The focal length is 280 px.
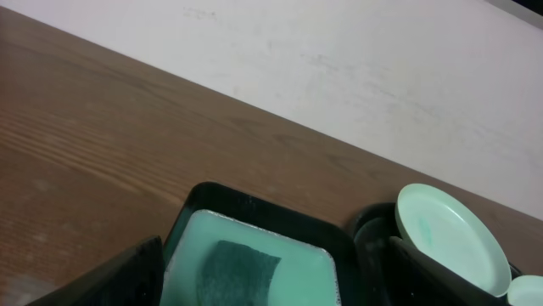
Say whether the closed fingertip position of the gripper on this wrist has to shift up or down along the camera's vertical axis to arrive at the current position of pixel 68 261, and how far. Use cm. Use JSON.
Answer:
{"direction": "down", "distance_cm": 5.2}

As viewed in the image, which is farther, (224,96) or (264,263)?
(224,96)

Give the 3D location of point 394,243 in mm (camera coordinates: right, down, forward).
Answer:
(39, 29, 88)

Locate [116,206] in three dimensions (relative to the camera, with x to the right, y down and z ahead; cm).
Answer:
(-15.7, 5.4, 27.3)

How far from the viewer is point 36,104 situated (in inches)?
13.68

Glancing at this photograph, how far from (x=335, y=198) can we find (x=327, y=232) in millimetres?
133

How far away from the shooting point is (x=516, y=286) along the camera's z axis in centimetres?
38.5

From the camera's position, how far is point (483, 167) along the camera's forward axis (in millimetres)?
651

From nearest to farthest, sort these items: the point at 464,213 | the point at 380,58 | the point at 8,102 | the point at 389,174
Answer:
1. the point at 8,102
2. the point at 464,213
3. the point at 380,58
4. the point at 389,174

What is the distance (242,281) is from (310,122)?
1.398ft

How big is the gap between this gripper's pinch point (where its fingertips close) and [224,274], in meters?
0.18

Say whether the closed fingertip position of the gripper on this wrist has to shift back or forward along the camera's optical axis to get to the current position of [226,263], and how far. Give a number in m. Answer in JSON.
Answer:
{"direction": "forward", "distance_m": 0.166}

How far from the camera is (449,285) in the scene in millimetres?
62

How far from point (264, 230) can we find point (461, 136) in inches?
21.43

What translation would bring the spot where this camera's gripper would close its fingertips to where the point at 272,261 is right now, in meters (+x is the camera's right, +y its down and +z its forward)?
(0.000, 0.078, 0.189)

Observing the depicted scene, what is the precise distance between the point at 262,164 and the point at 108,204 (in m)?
0.22

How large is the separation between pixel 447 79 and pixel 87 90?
0.66 metres

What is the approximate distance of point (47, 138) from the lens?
0.31m

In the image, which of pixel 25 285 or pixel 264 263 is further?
pixel 264 263

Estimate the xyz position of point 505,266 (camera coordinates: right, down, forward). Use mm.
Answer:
(337, 165, 397)

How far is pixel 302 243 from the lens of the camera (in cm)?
31.8

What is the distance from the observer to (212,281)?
24.2 cm

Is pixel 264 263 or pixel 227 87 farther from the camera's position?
pixel 227 87

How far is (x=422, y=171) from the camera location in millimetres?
665

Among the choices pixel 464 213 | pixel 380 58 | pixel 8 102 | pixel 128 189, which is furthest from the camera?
pixel 380 58

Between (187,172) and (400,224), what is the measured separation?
0.30m

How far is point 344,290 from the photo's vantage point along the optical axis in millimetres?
289
